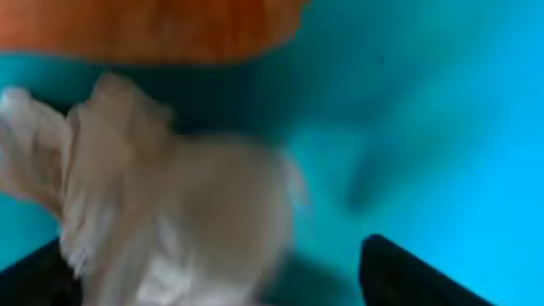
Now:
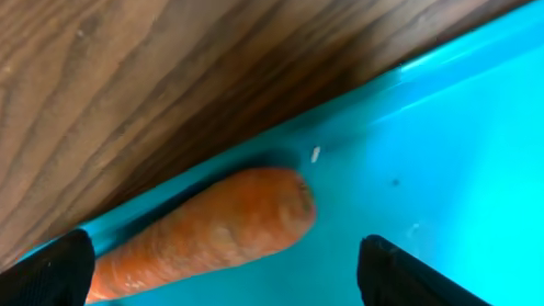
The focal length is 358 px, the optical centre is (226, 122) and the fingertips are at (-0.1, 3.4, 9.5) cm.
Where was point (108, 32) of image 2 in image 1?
out of view
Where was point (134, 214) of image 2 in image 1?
out of view
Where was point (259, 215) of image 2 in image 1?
out of view
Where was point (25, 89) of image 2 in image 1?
out of view
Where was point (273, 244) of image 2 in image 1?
[224, 36]
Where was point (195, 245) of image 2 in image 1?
out of view
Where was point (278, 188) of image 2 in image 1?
out of view
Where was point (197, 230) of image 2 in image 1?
out of view
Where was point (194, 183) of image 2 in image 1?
out of view
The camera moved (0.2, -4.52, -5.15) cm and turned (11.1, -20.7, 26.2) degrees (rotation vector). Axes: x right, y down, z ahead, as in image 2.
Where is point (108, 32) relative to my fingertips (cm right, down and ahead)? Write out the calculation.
Same point in image 1: out of view, so can't triangulate
Estimated depth ~ 13.6 cm
Right of the camera = (x - centre x) * depth / focal length = (108 - 226) * 13.6 / 358 = -4.5 cm
Down from the camera = (y - centre y) * depth / focal length = (32 - 122) * 13.6 / 358 = -3.4 cm
Offset = (right, down, depth) - fingertips = (-4.5, -3.4, 13.6) - (-0.1, 3.4, 9.5) = (-4.4, -6.8, 4.1) cm
Between the fingers? no
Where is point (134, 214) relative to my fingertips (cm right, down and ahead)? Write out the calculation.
Same point in image 1: out of view, so can't triangulate
Estimated depth ~ 14.3 cm
Right of the camera = (x - centre x) * depth / focal length = (134 - 226) * 14.3 / 358 = -3.7 cm
Down from the camera = (y - centre y) * depth / focal length = (214 - 122) * 14.3 / 358 = 3.7 cm
Offset = (right, down, depth) - fingertips = (-3.7, 3.7, 14.3) - (-0.1, 3.4, 9.5) = (-3.6, 0.3, 4.8) cm
Between the fingers? no
